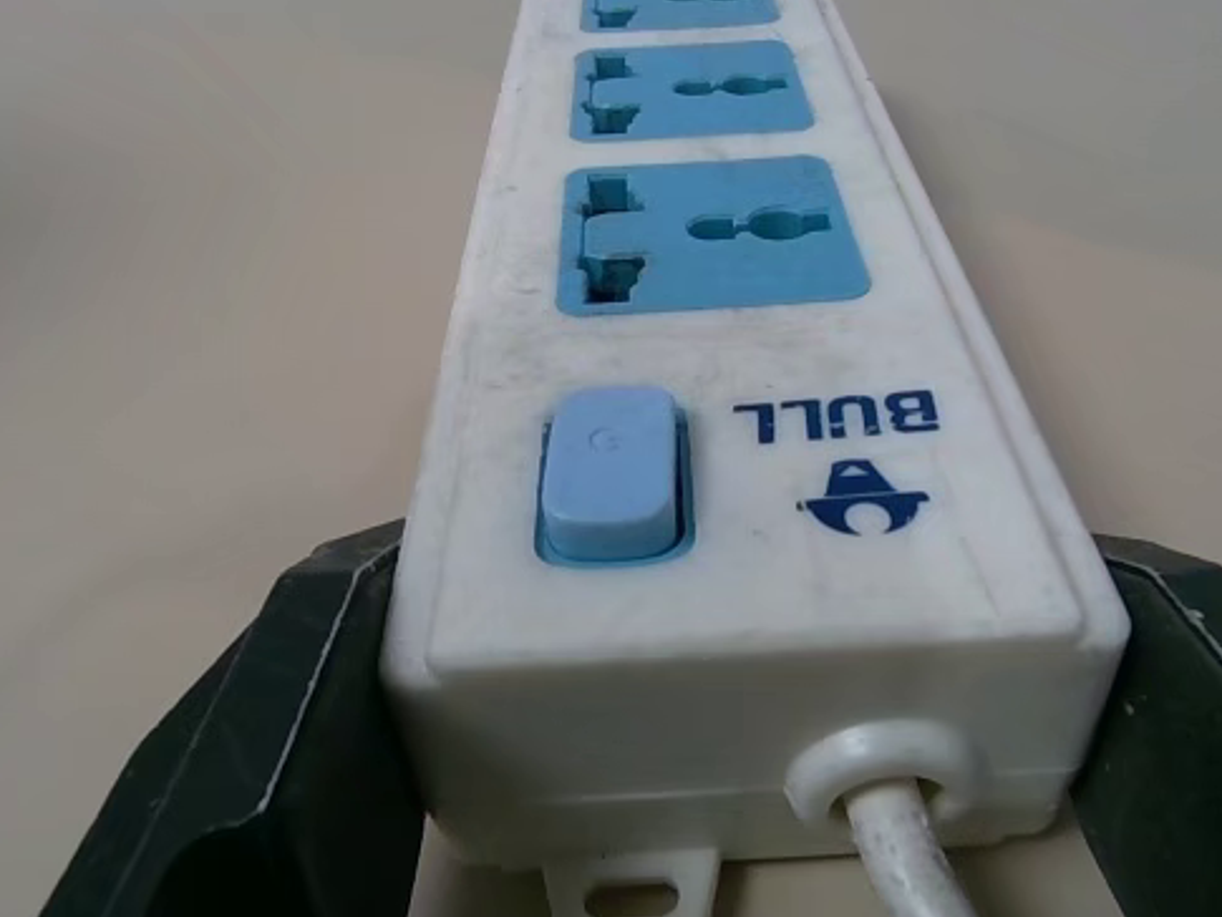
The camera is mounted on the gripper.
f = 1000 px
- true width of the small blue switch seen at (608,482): 1 centimeter.
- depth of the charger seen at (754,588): 8 centimeters.
